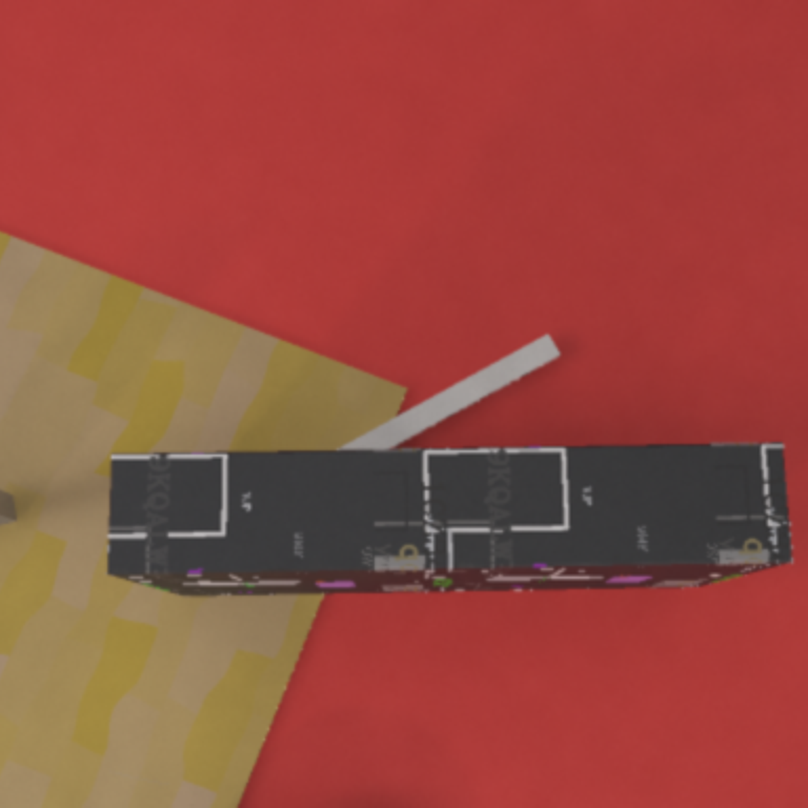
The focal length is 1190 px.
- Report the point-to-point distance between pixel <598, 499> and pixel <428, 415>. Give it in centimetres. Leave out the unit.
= 12.4
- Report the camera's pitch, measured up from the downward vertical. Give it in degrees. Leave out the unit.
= 12
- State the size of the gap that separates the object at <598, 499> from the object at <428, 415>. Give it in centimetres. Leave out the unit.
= 0.9
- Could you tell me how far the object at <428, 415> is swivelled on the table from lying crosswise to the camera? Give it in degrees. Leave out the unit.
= 29
